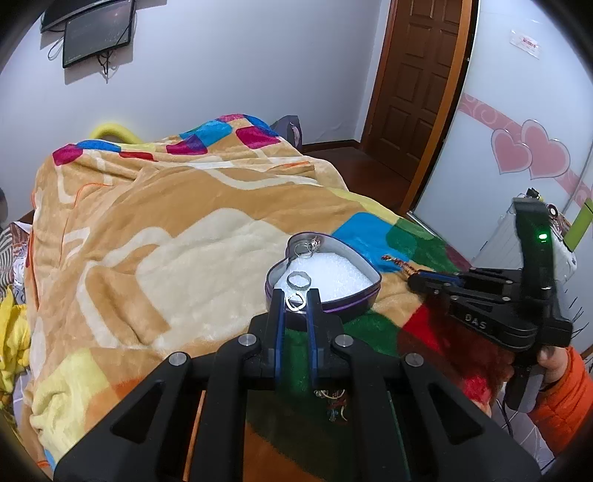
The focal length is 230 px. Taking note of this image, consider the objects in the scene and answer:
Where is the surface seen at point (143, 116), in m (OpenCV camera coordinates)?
(-0.851, -0.681, 0.918)

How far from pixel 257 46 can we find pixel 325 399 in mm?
1578

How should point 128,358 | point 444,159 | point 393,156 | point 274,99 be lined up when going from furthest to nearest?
point 393,156 → point 274,99 → point 444,159 → point 128,358

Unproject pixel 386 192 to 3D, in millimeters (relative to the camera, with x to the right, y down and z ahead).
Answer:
(667, -343, 1582)

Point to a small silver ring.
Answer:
(295, 300)

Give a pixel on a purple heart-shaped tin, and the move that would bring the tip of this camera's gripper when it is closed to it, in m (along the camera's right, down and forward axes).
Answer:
[346,307], offset (0.040, 0.020, 0.043)

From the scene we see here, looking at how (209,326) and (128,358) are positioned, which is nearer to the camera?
(128,358)

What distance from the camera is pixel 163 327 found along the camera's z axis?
16.6 cm

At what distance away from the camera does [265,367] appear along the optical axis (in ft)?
0.226

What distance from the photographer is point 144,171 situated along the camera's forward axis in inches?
13.61

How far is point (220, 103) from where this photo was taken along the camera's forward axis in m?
1.159

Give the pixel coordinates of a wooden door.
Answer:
(414,81)

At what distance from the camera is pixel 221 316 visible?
0.603 feet

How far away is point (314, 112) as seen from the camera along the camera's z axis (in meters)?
1.618

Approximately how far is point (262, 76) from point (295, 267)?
4.769 ft

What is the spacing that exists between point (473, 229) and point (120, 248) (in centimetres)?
130.9

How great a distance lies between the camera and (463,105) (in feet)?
2.348

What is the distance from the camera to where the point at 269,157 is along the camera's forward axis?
0.595 m

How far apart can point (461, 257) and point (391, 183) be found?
157.9 centimetres

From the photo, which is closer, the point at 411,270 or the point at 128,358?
the point at 128,358
